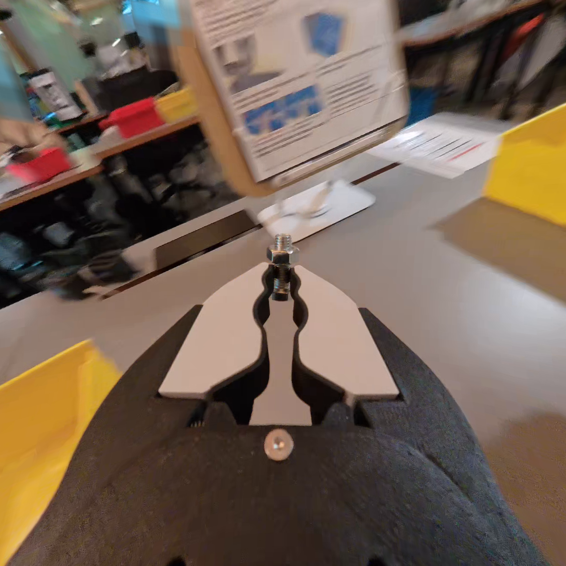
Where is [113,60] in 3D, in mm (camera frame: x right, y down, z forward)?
(-2098, -2761, 2947)

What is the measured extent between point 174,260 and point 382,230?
1.462 feet

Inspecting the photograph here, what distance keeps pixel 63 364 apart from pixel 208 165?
330.3cm

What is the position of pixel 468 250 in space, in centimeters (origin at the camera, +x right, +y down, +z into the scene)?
(29.3, -5.1, 37.4)

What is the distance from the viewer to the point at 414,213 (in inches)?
18.22

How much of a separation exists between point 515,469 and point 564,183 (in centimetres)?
38.3

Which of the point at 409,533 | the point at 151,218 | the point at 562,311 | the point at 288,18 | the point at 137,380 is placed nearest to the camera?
the point at 409,533

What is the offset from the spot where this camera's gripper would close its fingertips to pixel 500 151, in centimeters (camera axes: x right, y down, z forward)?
(35.2, -20.3, 23.8)

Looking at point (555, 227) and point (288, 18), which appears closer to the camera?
point (288, 18)

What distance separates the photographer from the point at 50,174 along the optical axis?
136.1cm

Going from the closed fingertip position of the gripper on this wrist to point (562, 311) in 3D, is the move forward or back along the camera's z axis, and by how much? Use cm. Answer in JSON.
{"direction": "forward", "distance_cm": 14.1}

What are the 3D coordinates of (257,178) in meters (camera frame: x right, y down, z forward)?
(-0.039, -0.160, 0.365)

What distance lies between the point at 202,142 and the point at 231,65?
11.428ft

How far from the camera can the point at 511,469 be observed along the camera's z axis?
0.207 meters

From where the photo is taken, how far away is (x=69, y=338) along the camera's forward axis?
44.3cm

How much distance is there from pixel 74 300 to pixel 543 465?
2.487 feet

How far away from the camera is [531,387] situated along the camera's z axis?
243 millimetres

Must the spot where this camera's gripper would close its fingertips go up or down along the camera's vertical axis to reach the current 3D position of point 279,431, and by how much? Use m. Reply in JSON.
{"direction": "down", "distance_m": 0.042}

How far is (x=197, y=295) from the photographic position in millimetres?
444

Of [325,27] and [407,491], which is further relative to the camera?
[325,27]

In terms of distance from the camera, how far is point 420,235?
0.419 metres

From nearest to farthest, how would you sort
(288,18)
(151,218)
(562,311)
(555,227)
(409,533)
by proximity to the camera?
1. (409,533)
2. (562,311)
3. (288,18)
4. (555,227)
5. (151,218)

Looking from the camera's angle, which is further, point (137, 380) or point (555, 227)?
point (555, 227)

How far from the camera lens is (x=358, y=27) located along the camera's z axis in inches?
13.85

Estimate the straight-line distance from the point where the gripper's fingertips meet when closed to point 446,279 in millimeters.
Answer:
317

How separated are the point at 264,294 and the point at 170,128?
1638 millimetres

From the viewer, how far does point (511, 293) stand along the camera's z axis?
31.3 cm
